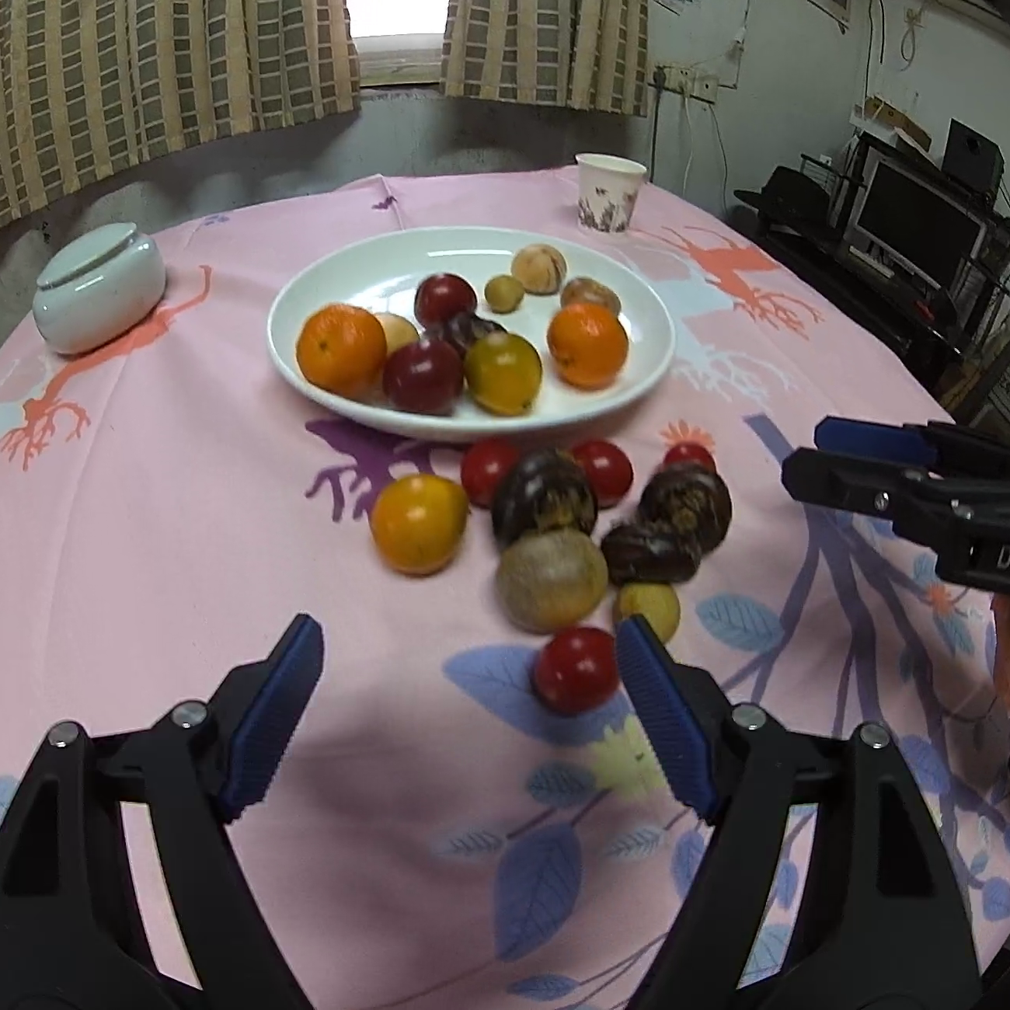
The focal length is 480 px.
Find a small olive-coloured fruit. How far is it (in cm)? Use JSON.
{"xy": [552, 580], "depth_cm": 15.9}
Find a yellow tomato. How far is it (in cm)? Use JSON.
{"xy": [418, 520], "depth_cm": 17.7}
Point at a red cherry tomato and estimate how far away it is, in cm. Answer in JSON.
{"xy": [573, 674], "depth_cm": 14.6}
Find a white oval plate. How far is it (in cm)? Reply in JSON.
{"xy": [374, 275], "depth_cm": 33.5}
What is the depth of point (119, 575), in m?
0.184
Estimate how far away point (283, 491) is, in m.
0.219
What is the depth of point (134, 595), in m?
0.179
